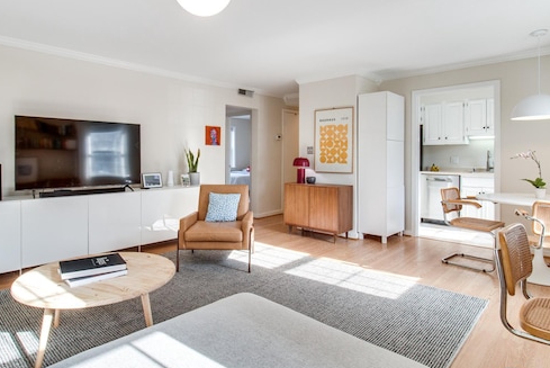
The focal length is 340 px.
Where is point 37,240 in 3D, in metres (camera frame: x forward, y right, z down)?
(3.29, -2.36, 0.56)

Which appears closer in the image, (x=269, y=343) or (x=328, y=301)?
(x=269, y=343)

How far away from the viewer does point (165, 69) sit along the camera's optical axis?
4.63 meters

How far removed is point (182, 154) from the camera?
199 inches

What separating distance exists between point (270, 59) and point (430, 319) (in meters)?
3.25

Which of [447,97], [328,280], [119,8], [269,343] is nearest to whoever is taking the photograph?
[269,343]

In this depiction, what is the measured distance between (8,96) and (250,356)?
383 centimetres

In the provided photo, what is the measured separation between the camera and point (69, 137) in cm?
364

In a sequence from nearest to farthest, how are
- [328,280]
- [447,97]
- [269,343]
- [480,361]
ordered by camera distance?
[269,343], [480,361], [328,280], [447,97]

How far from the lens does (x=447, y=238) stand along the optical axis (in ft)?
16.6

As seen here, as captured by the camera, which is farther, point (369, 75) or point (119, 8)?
point (369, 75)

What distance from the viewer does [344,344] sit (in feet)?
4.33

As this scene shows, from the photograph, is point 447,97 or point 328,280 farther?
point 447,97

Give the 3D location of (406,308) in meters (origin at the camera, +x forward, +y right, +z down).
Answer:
(2.73, 1.00, 0.95)

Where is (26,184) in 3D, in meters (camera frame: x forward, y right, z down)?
(3.37, -2.56, 0.00)

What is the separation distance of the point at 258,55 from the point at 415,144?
8.61ft

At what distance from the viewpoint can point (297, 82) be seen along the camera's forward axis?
5473mm

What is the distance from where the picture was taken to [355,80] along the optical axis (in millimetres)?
4804

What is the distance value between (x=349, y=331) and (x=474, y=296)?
53.1 inches

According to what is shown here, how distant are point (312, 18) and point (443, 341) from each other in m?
2.68

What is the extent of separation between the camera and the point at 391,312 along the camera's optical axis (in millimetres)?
2672

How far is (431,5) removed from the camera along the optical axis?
2.78 m

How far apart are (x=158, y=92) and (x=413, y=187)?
391 centimetres
